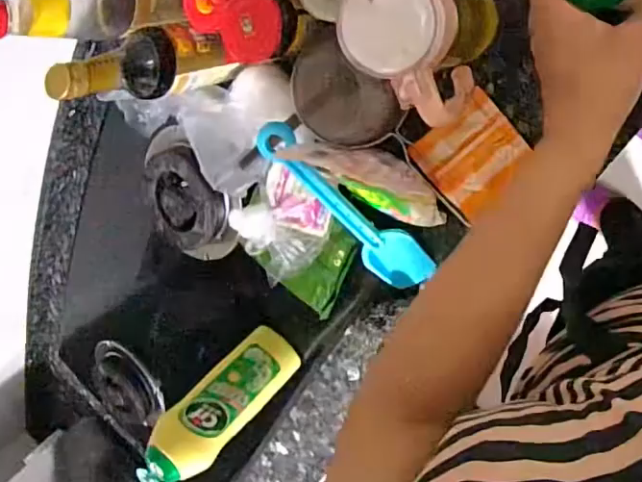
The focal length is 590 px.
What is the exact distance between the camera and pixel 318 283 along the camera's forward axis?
0.665m

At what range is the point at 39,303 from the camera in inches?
42.91

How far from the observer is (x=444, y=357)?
1.073 feet

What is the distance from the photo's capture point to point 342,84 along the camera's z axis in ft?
1.866

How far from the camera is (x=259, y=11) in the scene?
488 mm

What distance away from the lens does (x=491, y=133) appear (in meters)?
0.524

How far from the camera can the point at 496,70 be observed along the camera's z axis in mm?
509
